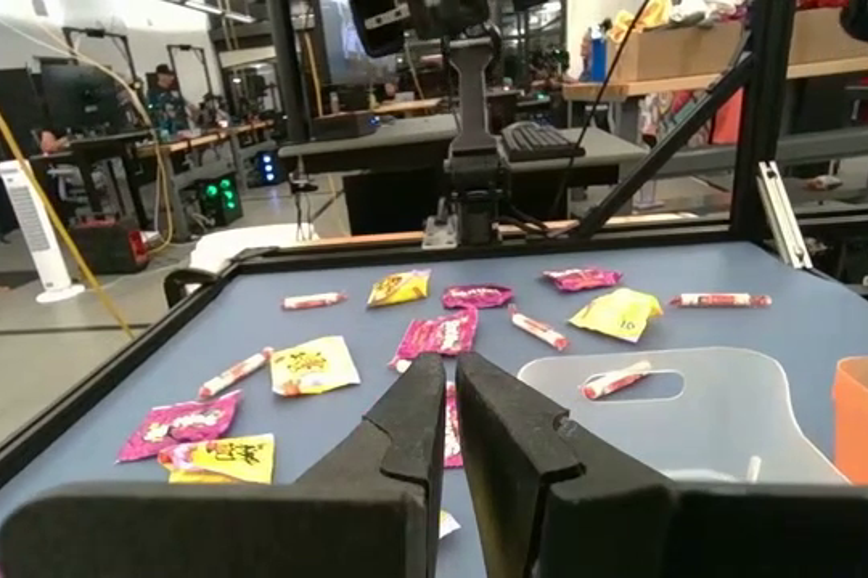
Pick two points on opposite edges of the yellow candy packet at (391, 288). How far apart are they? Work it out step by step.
Actual size ≈ 7.1 cm
Edges: (371, 292), (428, 283)
Size in pixels = √((428 - 371)² + (292 - 283)²) = 58 px
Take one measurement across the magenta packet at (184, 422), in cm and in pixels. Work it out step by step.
Actual size ≈ 8.4 cm
Edges: (130, 439), (235, 408)
Size in pixels = √((235 - 130)² + (439 - 408)²) = 109 px
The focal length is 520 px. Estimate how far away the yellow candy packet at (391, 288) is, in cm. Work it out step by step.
Distance = focal length · actual size / size in pixels = 520 · 7.1 / 58 = 63.7 cm
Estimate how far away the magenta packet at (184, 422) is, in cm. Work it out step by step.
Distance = focal length · actual size / size in pixels = 520 · 8.4 / 109 = 40.1 cm
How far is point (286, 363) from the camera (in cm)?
48.9
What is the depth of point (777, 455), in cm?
27.4
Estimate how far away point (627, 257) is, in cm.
68.7
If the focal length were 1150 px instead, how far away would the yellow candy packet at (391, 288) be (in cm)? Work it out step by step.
Distance = focal length · actual size / size in pixels = 1150 · 7.1 / 58 = 140.8 cm
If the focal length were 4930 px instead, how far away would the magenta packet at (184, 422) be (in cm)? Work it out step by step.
Distance = focal length · actual size / size in pixels = 4930 · 8.4 / 109 = 379.9 cm
